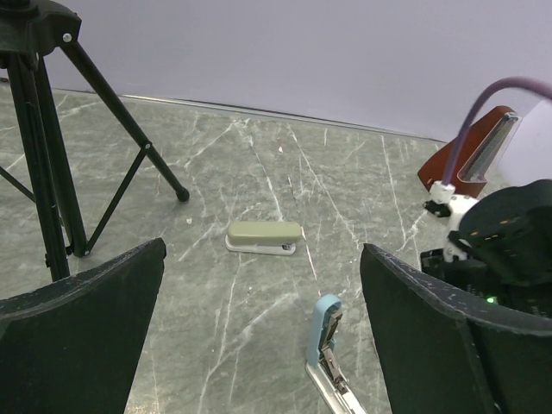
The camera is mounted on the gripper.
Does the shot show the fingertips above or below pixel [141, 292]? above
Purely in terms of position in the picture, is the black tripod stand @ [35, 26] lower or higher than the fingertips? higher
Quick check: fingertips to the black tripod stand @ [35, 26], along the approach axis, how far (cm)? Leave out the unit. 13.5
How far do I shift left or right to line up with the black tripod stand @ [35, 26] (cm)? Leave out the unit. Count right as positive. -14.3
